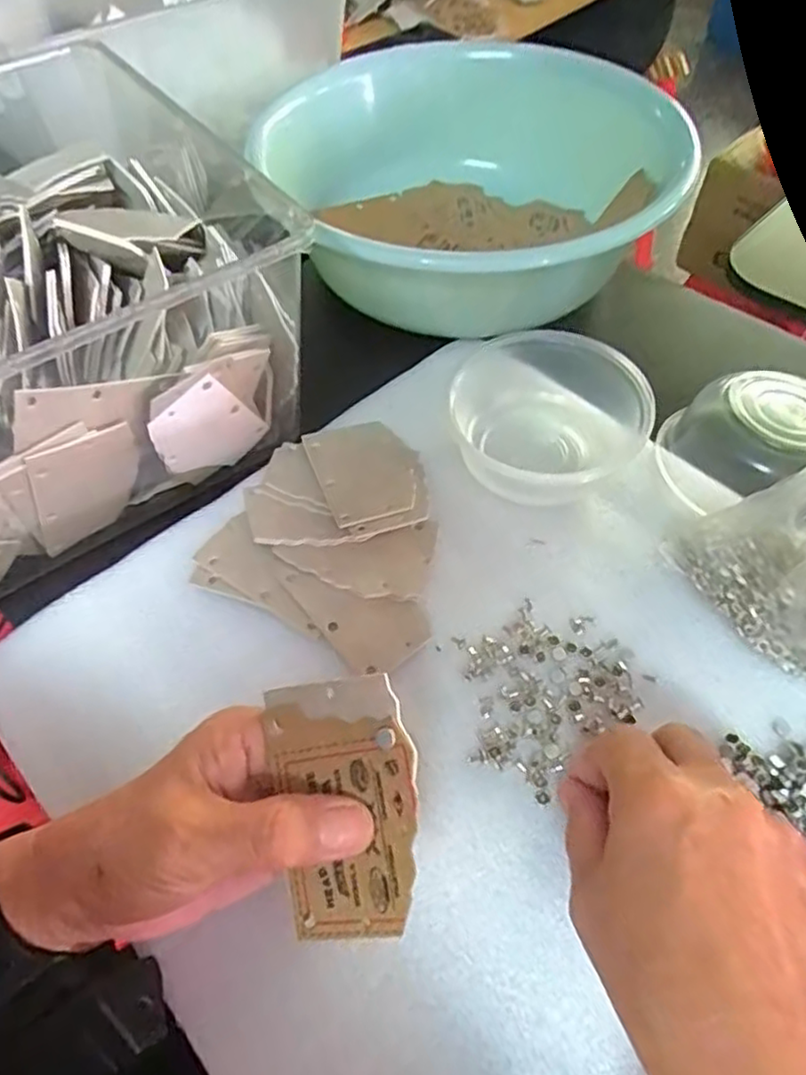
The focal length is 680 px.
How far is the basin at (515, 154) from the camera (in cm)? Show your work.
Endpoints: (245, 151), (701, 151)
Real size ≈ 33.3 cm
Size in pixels = 701 - 245 = 456 px
Depth = focal length * real size / size in pixels = 680 * 33.3 / 456 = 49.7 cm
